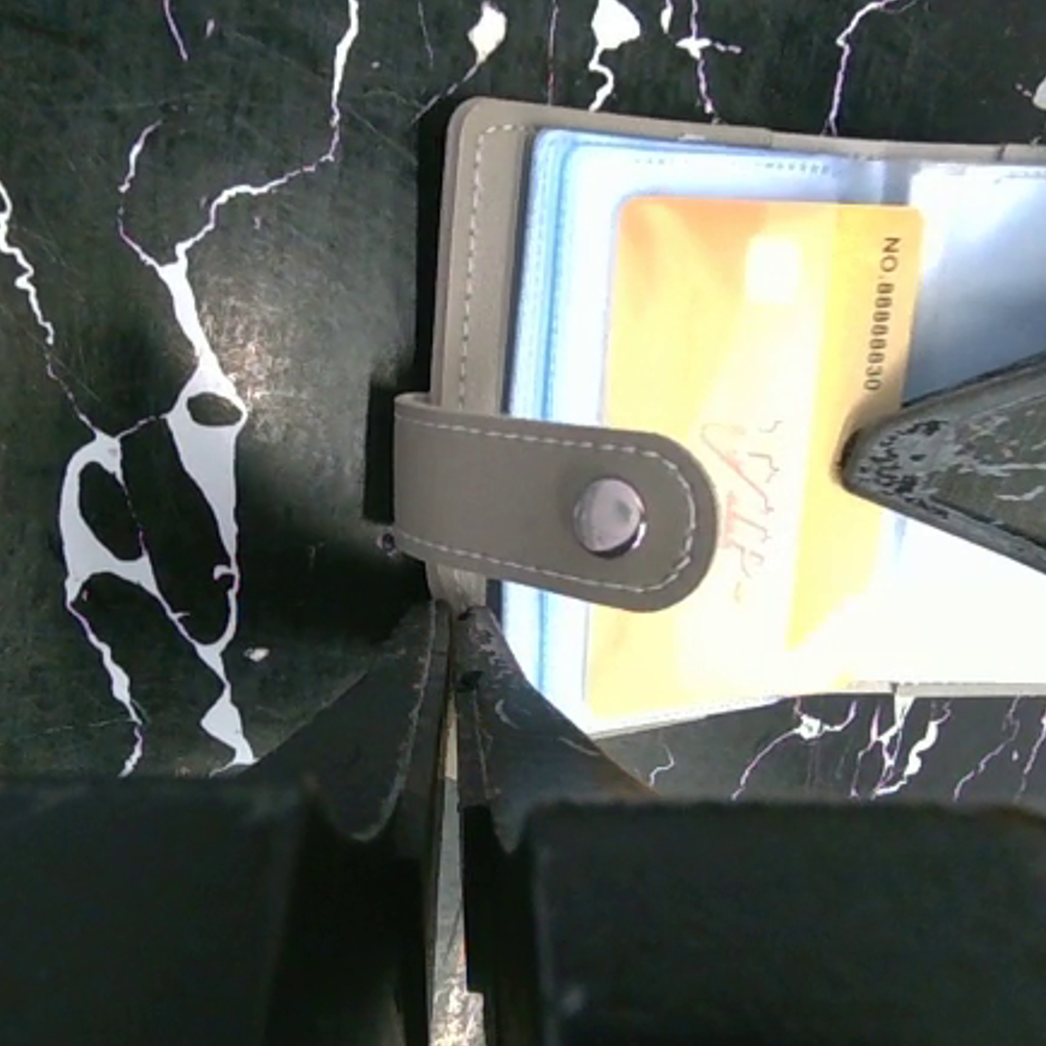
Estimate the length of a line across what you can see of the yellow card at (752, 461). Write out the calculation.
Real size ≈ 8.4 cm
Edges: (735, 698), (771, 204)
Apparent size = √((771 − 735)² + (698 − 204)²) = 495 px
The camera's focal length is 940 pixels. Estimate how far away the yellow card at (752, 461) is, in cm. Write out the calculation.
Depth = focal length × real size ÷ apparent size = 940 × 8.4 ÷ 495 = 16.0 cm
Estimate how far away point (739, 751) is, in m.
0.190
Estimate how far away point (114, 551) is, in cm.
12.9
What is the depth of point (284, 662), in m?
0.144
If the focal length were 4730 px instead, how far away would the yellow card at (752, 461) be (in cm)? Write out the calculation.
Depth = focal length × real size ÷ apparent size = 4730 × 8.4 ÷ 495 = 80.3 cm
